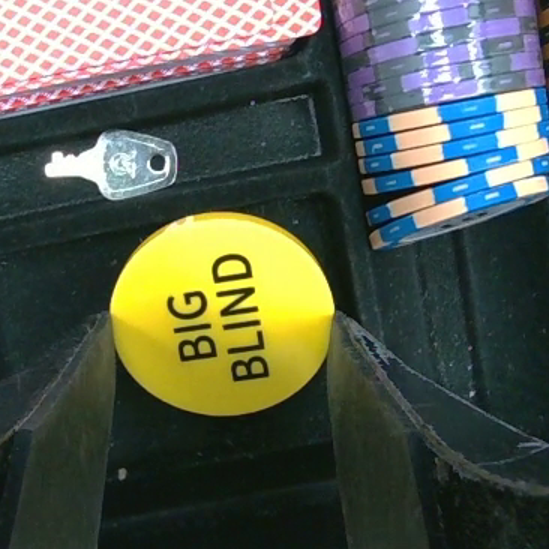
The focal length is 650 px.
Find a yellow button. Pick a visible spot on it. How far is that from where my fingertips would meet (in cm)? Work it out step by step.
Where the fingertips would meet: pixel (219, 367), depth ≈ 14.8 cm
Yellow button: pixel (222, 303), depth ≈ 14.1 cm
Forward = object depth − fingertip depth = 14.1 − 14.8 = -0.7 cm
Right of the fingertips ≈ 0.1 cm
Down from the fingertips ≈ -1.5 cm
Distance = √(forward² + right² + down²) = √((-0.7)² + 0.1² + (-1.5)²) = 1.7 cm
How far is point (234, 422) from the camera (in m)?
0.171
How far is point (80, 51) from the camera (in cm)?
13.7
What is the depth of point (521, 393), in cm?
16.4
